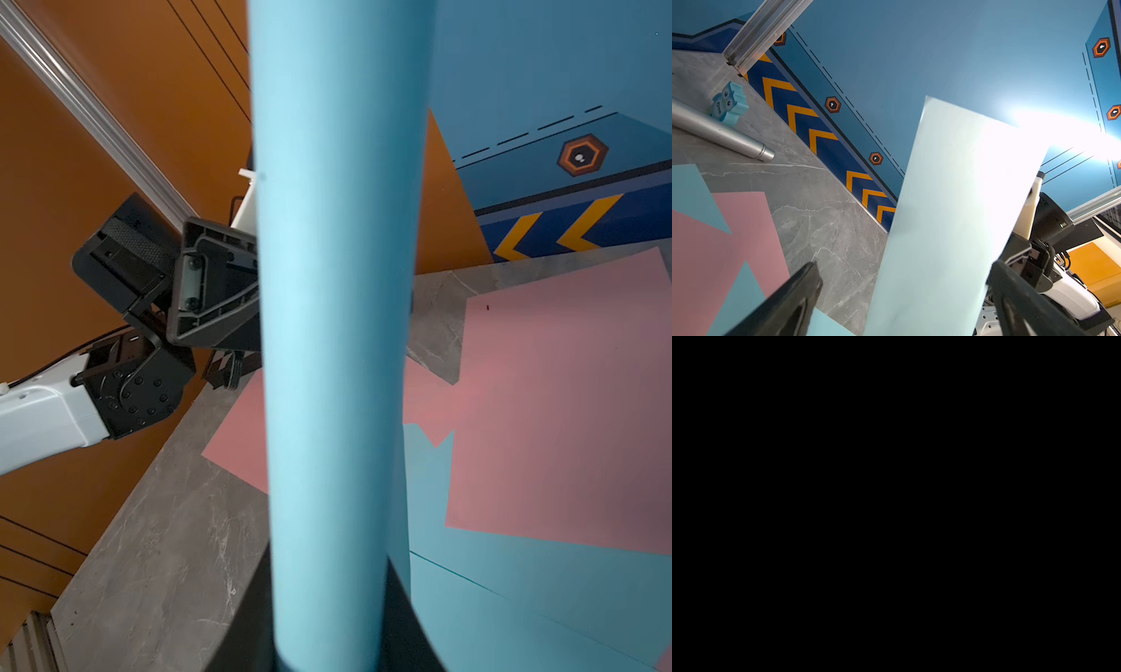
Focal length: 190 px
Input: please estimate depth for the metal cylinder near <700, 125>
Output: 299 millimetres.
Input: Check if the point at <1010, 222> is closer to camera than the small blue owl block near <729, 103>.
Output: Yes.
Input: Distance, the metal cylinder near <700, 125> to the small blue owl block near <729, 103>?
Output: 53 millimetres.
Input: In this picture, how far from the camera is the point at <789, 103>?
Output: 554 millimetres.
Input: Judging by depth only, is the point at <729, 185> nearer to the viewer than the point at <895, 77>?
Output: Yes.
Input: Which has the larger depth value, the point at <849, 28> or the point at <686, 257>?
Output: The point at <849, 28>.
